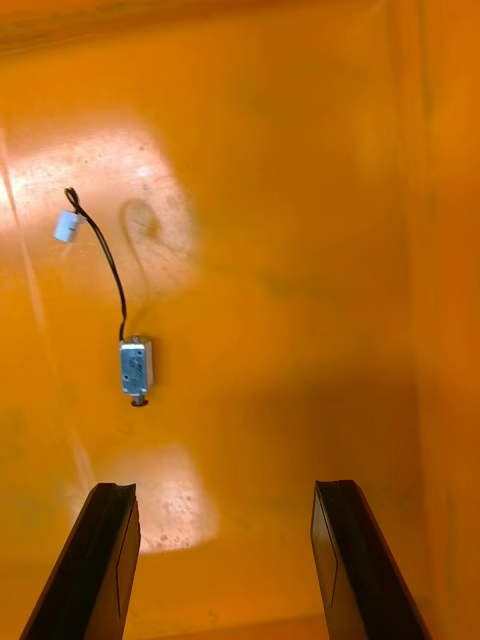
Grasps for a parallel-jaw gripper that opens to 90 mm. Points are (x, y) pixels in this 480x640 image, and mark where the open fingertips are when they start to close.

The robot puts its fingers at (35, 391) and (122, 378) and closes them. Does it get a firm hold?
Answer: No

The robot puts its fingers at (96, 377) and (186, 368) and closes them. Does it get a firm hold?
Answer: Yes

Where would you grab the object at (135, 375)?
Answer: [[100, 368], [179, 368]]

